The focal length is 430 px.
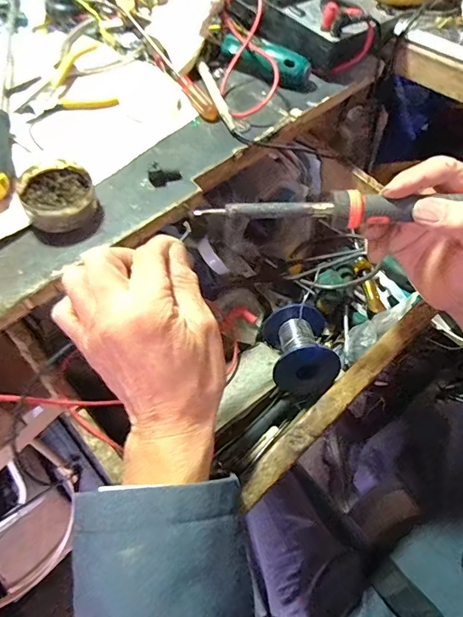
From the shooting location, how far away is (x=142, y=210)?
33.8 cm

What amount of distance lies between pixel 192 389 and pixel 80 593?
133 millimetres

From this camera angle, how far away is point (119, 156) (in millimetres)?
373

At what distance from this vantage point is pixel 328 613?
44.3 centimetres

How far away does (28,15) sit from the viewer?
46.4 centimetres

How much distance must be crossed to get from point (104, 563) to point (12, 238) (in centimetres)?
23.1

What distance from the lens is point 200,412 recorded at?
0.909 feet

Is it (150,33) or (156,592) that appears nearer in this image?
(156,592)

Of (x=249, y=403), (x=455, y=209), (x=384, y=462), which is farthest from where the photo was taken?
(x=384, y=462)

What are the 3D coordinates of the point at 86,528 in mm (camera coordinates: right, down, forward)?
(-86, 130, 260)

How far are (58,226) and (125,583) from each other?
235mm

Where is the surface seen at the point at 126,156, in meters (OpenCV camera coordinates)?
(-0.093, -0.134, 0.373)

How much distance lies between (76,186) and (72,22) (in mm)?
265

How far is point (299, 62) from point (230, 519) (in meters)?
0.398

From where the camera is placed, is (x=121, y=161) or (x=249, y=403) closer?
(x=121, y=161)

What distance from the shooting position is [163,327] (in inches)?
10.06

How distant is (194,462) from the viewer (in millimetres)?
273

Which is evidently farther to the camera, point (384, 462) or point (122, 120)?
point (384, 462)

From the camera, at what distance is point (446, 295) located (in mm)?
338

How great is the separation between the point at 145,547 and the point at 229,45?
440mm

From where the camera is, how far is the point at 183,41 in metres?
0.411

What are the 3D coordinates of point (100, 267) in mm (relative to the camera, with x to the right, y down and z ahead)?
(-83, -26, 272)

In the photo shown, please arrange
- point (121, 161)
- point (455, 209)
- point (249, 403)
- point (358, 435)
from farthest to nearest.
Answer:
point (358, 435)
point (249, 403)
point (121, 161)
point (455, 209)
